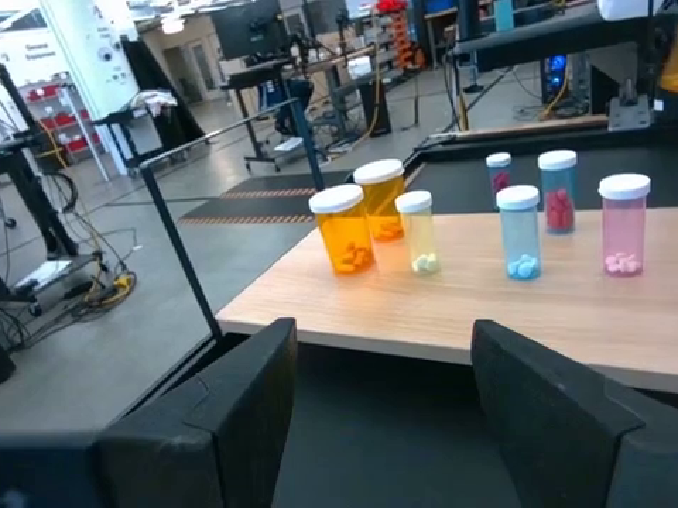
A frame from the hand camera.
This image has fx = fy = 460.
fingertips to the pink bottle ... 0.229 metres
